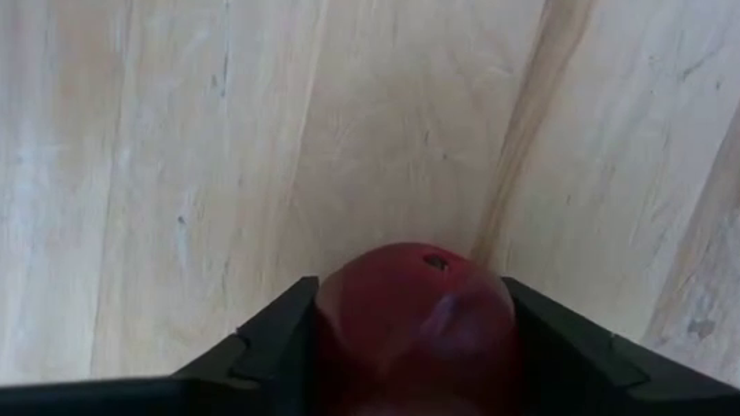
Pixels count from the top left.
how far between point [143, 106] and the dark red round fruit at [412, 342]
8.6 cm.
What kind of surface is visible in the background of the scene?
The background is a light wooden surface with visible grain and darker streaks.
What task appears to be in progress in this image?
A gripper appears to be grasping or holding a red, rounded object.
I'd like the distance from the camera to point [143, 106].
10.9 cm.
Of the dark red round fruit at [412, 342] and point [489, 186], which lies nearer to the camera?
The dark red round fruit at [412, 342].
Tell me how far into the scene point [621, 212] sits, measured from the camera.
10.4 cm.
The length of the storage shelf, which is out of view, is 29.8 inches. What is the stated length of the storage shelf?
29.8 inches
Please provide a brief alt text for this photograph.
Red rounded object between dark gripper jaws
